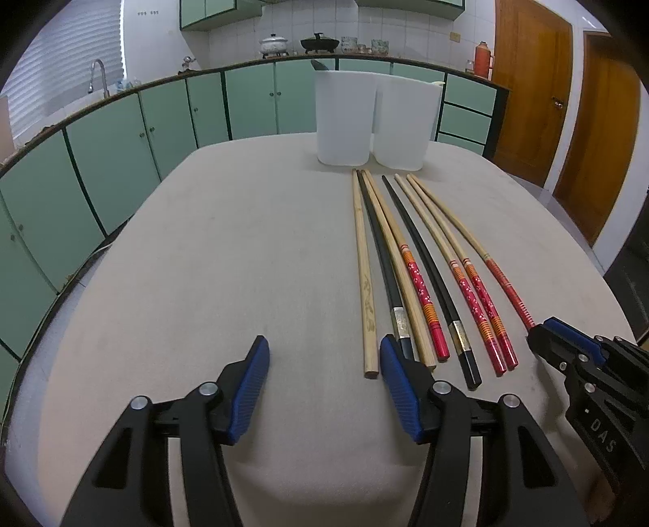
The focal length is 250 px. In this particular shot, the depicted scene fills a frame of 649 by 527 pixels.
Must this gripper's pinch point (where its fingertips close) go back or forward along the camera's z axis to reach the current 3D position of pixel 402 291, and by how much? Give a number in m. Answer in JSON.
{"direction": "forward", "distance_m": 0.019}

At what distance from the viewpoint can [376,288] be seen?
15.6 centimetres

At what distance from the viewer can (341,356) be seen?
0.406 ft

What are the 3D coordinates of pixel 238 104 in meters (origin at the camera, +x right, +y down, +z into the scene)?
(-0.693, -1.377, 1.569)

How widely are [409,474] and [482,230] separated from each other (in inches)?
8.44

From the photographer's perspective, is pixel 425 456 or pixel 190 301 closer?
pixel 425 456

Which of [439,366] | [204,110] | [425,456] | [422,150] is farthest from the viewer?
[204,110]

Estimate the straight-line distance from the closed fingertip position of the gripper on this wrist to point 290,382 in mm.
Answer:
29

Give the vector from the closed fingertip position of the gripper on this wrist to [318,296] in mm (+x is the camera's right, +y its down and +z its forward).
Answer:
(-3, -23, 20)

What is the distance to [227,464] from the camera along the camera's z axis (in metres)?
0.082

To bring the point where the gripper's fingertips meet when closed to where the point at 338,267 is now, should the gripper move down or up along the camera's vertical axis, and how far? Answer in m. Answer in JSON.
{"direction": "up", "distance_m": 0.041}

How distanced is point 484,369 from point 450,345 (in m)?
0.027

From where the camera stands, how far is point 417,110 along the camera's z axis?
8.91 inches

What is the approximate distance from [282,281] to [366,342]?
2.61 inches

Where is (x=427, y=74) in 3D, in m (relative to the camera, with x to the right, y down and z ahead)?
(0.662, -1.295, 1.106)

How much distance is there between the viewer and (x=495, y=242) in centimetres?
19.2

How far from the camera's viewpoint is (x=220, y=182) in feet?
0.865

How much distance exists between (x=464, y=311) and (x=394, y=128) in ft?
0.740

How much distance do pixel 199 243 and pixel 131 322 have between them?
0.281ft

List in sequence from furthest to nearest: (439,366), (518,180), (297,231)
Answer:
1. (518,180)
2. (297,231)
3. (439,366)

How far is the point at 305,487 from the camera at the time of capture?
0.078 m

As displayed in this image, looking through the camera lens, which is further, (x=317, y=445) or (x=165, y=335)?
(x=165, y=335)

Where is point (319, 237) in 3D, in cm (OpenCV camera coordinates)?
(-0.4, -2.9, 18.9)

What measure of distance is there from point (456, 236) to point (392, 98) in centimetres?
17.0

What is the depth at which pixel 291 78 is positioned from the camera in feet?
4.454

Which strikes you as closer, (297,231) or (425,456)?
(425,456)

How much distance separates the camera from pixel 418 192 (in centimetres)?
24.5
